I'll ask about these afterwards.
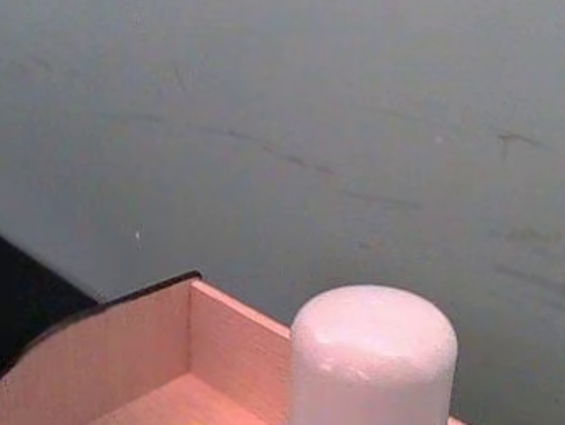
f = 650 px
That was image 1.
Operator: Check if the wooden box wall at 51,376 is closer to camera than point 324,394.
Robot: No
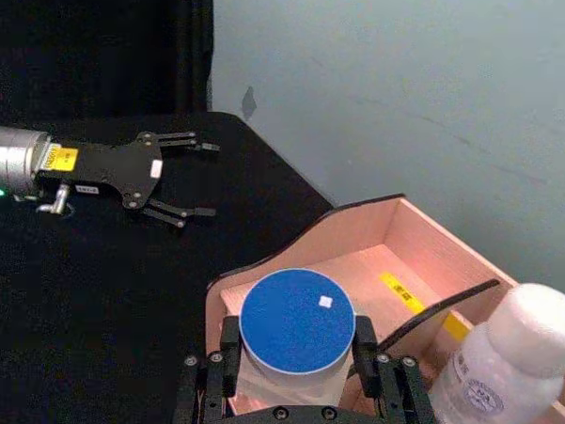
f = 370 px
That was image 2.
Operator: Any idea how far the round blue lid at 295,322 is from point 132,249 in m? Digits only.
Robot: 0.339
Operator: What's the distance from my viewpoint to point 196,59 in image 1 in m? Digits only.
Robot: 0.407
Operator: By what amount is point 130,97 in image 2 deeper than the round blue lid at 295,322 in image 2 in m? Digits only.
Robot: 0.715
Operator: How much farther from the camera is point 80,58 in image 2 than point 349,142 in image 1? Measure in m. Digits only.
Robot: 0.429
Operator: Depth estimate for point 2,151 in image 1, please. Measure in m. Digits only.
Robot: 0.619
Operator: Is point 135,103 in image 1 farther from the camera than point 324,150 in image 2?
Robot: No
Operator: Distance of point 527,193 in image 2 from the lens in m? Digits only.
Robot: 0.324
